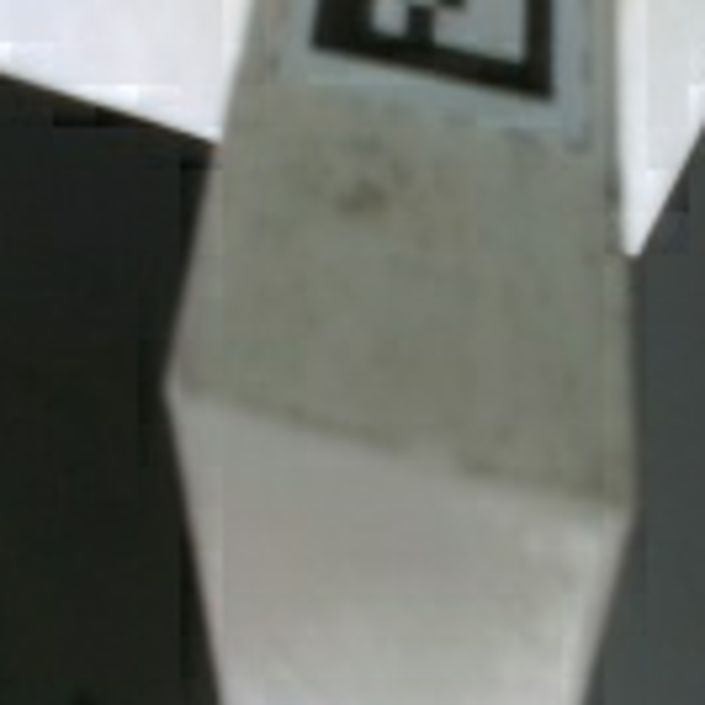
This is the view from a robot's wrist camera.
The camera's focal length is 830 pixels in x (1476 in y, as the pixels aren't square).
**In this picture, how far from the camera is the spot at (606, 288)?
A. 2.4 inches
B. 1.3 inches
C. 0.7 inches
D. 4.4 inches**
A. 2.4 inches

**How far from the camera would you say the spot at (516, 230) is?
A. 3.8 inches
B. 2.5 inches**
B. 2.5 inches

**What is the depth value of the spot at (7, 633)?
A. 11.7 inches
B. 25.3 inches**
A. 11.7 inches

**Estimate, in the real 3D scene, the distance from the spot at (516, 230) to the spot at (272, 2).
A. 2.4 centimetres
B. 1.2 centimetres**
A. 2.4 centimetres

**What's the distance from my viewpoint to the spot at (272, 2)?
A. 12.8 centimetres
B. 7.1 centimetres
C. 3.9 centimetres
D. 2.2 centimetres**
B. 7.1 centimetres

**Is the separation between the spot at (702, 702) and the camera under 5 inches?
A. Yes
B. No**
B. No

